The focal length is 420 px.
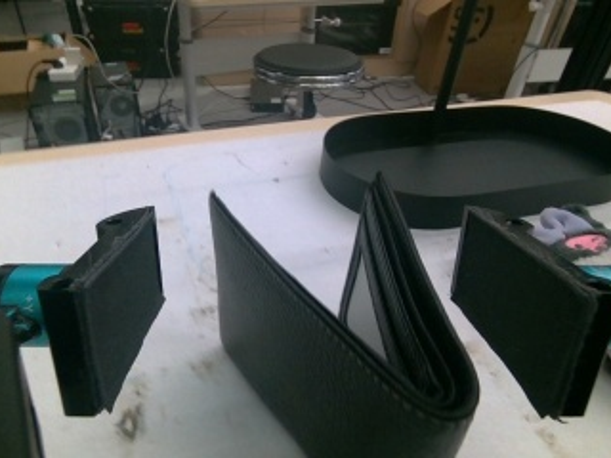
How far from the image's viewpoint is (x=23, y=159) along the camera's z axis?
1.224ft

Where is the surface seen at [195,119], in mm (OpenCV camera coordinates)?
(-487, -485, 1799)

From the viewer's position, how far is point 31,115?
1.26 metres

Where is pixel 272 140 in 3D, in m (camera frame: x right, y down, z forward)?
(-0.036, -0.094, 0.439)

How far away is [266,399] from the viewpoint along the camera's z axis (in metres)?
0.20

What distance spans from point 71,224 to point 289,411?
223 millimetres

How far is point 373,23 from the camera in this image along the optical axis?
2.61m

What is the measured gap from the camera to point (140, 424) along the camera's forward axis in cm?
18.3

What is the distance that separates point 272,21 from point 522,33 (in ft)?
4.41

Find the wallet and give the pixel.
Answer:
[316,363]

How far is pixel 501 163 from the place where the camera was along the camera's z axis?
0.43m

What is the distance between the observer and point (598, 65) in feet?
4.14

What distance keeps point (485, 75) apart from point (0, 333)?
281.1 cm

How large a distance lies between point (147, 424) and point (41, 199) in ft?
0.75

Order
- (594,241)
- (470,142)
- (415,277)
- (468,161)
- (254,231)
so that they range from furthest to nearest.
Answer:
1. (470,142)
2. (468,161)
3. (254,231)
4. (594,241)
5. (415,277)

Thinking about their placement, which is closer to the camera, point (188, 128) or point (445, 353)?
point (445, 353)

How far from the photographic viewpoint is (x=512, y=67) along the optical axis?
239.0 cm

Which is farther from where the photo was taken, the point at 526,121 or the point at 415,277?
the point at 526,121
